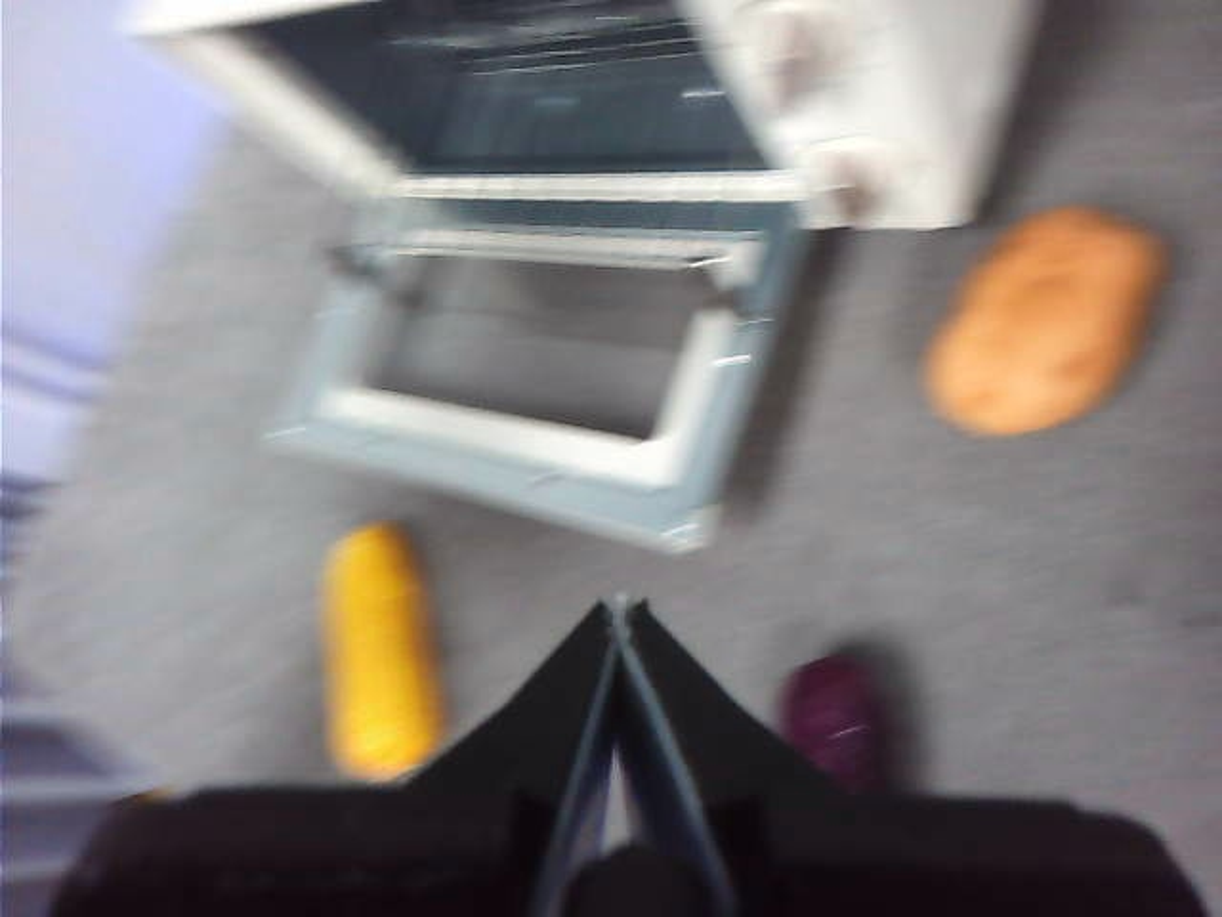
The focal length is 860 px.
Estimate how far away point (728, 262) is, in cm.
39.7
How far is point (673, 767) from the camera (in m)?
0.085
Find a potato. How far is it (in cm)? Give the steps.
Location: (1045, 318)
Opposite edges: (987, 434), (1108, 213)
Span in pixels = sqrt((1108 - 987)^2 + (434 - 213)^2) = 252 px
True span ≈ 9.2 cm
Depth = focal length * true span / span in pixels = 860 * 9.2 / 252 = 31.4 cm
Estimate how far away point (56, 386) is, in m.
1.272
